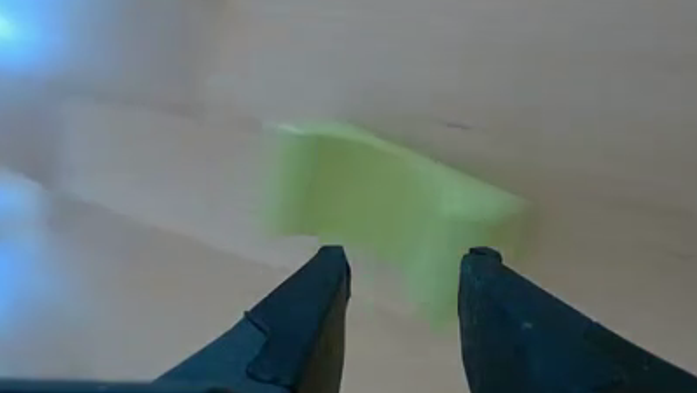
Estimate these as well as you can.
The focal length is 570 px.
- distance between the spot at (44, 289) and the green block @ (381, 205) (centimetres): 22.8
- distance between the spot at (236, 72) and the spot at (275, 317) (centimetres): 13.4
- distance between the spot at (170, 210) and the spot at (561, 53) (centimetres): 16.1
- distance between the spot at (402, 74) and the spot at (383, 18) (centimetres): 1.6
